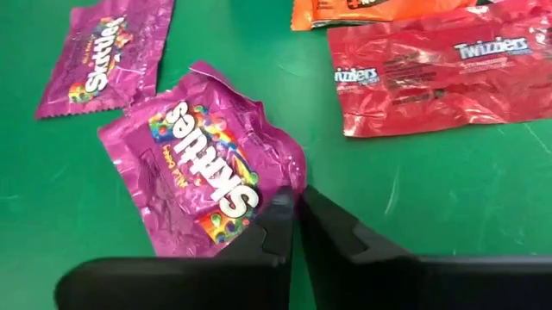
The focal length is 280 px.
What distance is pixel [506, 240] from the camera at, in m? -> 0.087 m
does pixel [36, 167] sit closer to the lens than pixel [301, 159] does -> nope
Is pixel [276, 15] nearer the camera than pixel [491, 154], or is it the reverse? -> pixel [491, 154]
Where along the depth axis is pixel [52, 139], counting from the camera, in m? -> 0.139 m
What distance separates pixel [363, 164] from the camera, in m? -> 0.104 m
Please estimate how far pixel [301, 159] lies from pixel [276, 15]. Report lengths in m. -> 0.081 m
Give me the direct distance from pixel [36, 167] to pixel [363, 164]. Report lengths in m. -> 0.151 m
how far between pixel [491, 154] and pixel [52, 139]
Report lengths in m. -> 0.192 m
